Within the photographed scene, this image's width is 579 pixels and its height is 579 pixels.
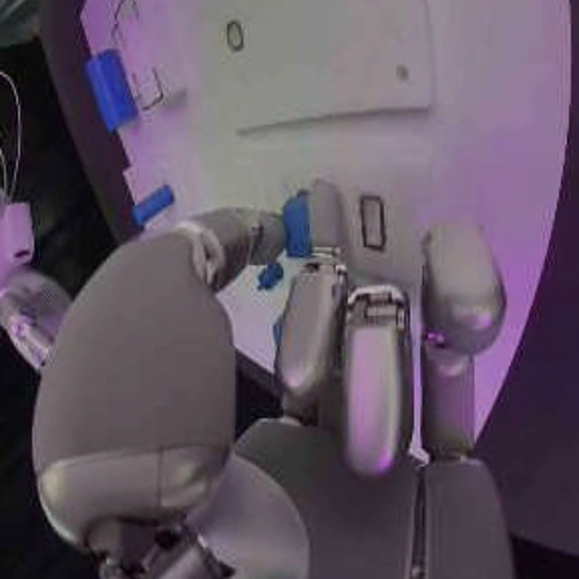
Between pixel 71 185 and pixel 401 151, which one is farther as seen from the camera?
pixel 71 185

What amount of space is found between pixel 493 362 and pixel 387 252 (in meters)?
0.079

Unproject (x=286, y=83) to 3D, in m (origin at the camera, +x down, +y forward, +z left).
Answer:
(-0.075, 0.111, 0.001)

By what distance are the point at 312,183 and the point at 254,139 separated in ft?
0.156

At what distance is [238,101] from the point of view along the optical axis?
0.438 feet

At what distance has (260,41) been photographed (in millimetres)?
105

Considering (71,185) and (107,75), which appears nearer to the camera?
(107,75)

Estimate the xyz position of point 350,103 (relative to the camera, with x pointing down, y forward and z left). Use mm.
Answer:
(-60, 100, -26)

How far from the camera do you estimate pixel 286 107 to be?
0.388 feet

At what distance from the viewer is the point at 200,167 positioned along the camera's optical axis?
19.7 cm

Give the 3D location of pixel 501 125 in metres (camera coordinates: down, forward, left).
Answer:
(-0.045, 0.074, -0.077)

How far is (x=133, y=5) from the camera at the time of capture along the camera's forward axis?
0.397ft

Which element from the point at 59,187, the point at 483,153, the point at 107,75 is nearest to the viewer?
the point at 483,153

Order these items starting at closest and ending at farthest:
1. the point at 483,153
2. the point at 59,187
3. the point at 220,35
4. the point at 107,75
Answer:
the point at 483,153
the point at 220,35
the point at 107,75
the point at 59,187

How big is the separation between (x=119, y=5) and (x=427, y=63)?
0.198 m

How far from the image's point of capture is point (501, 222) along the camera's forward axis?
0.298ft

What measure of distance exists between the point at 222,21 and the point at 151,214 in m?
0.147

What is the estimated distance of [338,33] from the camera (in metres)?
0.085

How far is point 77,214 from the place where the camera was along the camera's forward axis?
800 mm

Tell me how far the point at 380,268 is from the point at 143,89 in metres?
0.186

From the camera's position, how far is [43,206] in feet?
2.272

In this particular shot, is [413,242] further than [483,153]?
Yes

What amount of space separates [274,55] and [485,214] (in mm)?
106
